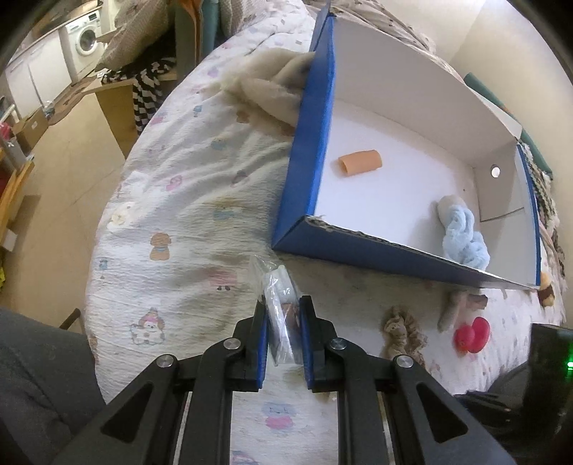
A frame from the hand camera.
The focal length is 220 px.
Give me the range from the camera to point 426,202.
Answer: 24.2 cm
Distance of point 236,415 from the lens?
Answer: 12.8 cm
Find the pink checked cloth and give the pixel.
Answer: I can't spot any pink checked cloth.
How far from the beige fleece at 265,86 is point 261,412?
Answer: 34.0 cm
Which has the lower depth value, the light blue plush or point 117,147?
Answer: the light blue plush
